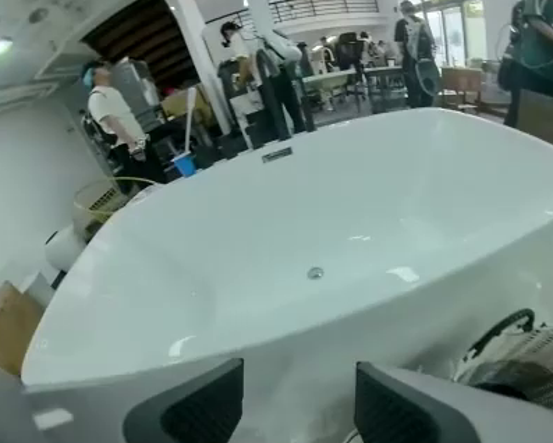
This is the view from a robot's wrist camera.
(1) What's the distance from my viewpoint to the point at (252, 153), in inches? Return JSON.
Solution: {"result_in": 28.8}
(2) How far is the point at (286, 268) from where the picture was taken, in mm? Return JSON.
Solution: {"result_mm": 867}
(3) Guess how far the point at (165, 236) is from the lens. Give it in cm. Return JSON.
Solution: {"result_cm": 81.9}
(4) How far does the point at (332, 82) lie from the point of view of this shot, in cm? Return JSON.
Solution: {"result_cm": 237.1}
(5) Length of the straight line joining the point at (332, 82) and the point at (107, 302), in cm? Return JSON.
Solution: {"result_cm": 293.0}
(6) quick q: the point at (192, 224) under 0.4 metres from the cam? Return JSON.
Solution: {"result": false}
